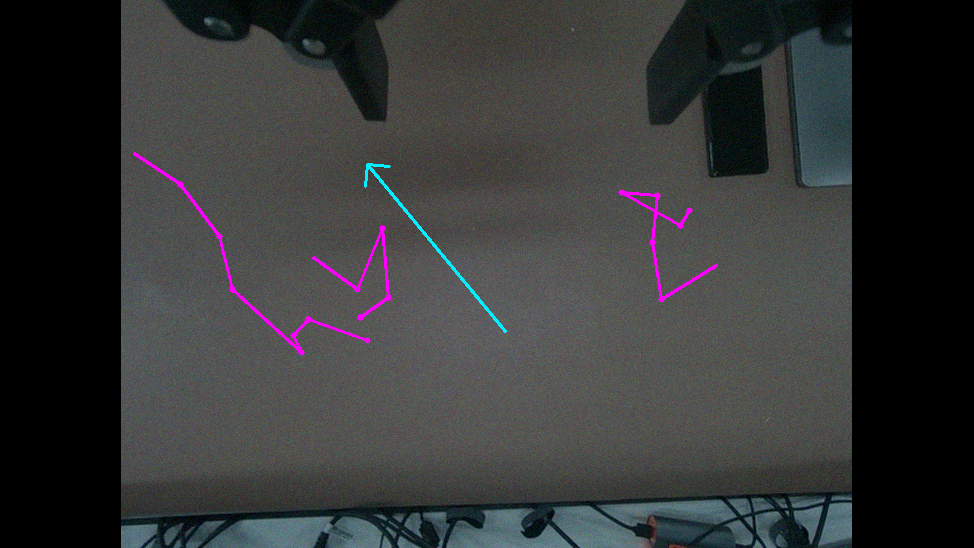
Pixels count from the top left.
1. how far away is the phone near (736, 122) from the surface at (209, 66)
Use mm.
668 mm
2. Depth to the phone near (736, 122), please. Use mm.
549 mm
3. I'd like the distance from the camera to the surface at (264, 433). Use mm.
543 mm
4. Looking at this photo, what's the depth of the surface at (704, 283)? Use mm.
550 mm
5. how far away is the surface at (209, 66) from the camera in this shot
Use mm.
554 mm
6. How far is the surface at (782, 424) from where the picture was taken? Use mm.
545 mm
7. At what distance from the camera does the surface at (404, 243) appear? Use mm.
550 mm
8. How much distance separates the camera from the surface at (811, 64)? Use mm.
551 mm
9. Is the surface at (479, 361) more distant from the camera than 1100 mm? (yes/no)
No
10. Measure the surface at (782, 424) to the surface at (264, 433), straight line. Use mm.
644 mm
